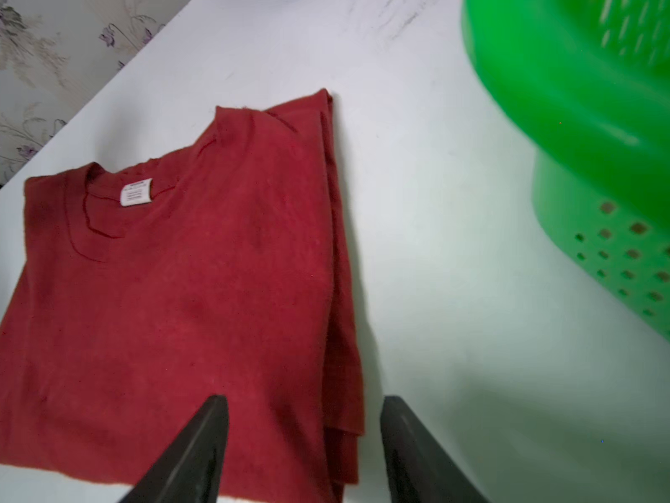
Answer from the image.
**Question:** What planar move lines the claw up with the small white neck label, no forward motion?
A: 5.2 inches left, 1.0 inches down
B: 5.2 inches right, 1.0 inches up
C: 5.2 inches left, 1.0 inches up
D: 5.2 inches right, 1.0 inches down
**Answer:** C: 5.2 inches left, 1.0 inches up

**Question:** What forward advance puts the fingertips level with the small white neck label?
A: 6.1 inches
B: 13.3 inches
C: 2.8 inches
D: 28.7 inches
**Answer:** A: 6.1 inches

**Question:** Estimate the straight-line distance from the gripper tips to the green basket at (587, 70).
A: 1.4 inches
B: 2.4 inches
C: 4.2 inches
D: 0.8 inches
**Answer:** C: 4.2 inches

